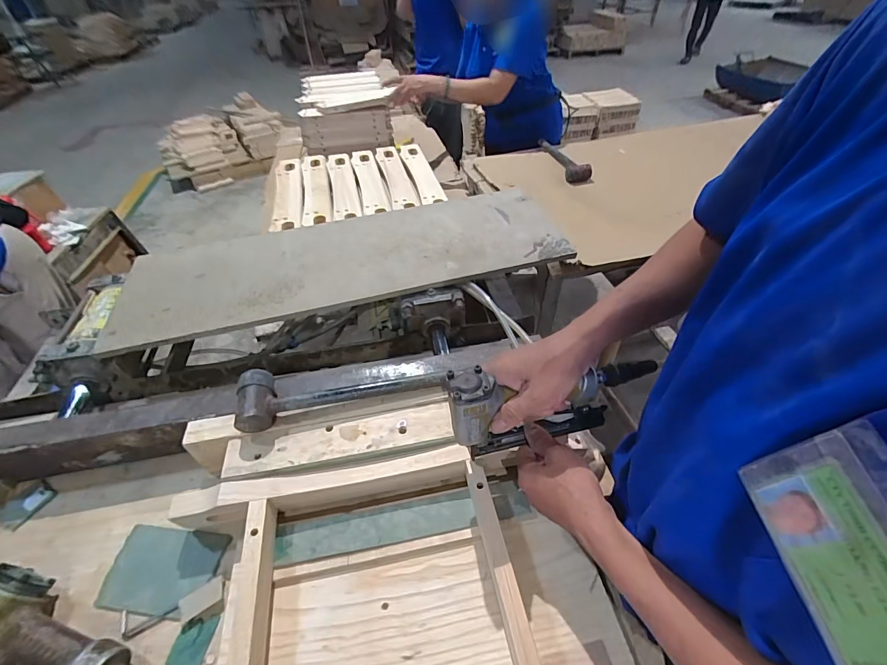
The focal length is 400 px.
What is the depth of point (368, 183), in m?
1.098
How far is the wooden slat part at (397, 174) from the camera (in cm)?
111.0
